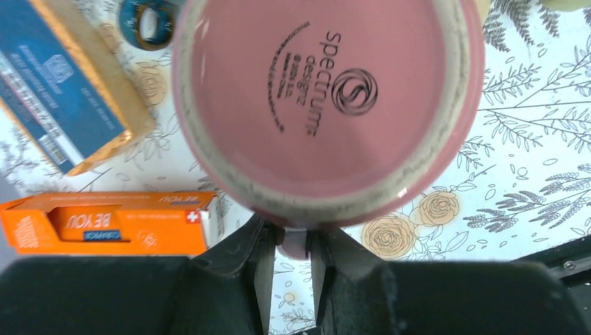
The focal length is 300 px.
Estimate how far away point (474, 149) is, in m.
0.193
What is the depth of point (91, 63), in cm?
17.8
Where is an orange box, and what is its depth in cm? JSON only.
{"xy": [105, 222], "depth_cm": 21.6}
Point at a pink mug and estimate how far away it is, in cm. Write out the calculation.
Pixel: (327, 87)
Endpoints: (178, 114), (474, 114)
Size in pixels = 474 - 178 = 296 px
Physical size ≈ 9.2 cm
Depth = focal length × physical size / size in pixels = 300 × 9.2 / 296 = 9.3 cm
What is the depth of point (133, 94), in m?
0.204
